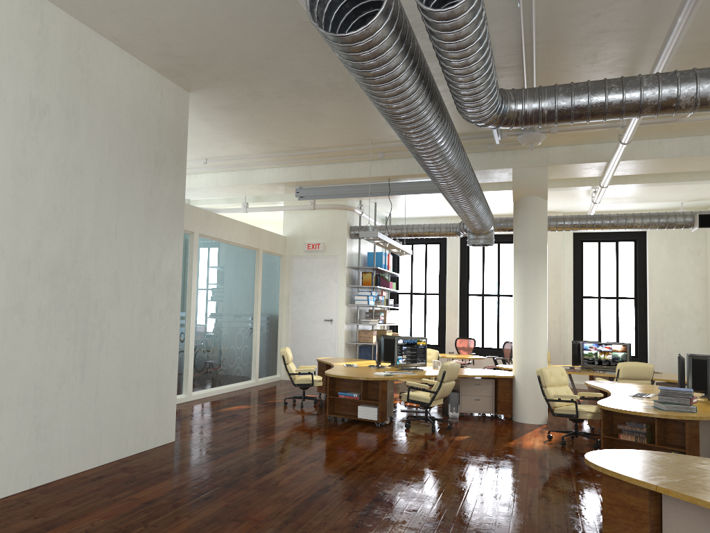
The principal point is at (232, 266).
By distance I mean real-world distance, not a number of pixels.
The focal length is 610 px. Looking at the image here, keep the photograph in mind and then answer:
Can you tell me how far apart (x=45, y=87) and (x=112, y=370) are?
2.93m

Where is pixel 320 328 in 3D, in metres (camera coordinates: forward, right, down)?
(14.68, 2.11, 1.48)

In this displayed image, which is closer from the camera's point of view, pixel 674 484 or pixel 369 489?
pixel 674 484

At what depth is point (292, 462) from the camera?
22.3 feet

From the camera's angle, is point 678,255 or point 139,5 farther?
point 678,255

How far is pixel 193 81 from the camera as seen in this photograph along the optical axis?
7.57 metres

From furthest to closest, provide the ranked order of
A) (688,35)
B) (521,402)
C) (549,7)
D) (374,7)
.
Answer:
(521,402) → (688,35) → (549,7) → (374,7)

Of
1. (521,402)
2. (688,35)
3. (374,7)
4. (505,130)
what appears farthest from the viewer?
(521,402)

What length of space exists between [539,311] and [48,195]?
26.6 feet

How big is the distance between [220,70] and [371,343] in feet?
29.2

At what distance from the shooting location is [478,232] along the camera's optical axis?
12.0 meters

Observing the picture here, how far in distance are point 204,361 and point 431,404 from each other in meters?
4.38

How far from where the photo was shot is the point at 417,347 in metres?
10.7

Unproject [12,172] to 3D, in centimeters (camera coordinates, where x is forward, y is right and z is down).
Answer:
(530, -189, -81)

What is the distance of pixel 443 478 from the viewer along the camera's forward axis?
6.35 meters

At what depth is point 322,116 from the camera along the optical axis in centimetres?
876

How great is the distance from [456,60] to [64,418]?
15.0 feet

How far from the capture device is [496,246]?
74.8 feet

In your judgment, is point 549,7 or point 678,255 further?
point 678,255

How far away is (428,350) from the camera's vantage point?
12.4 metres

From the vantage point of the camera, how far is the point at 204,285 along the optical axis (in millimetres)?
11646

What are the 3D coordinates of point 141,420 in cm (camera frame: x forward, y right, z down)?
(703, -103, 176)

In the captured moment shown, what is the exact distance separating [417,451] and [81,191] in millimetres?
5061
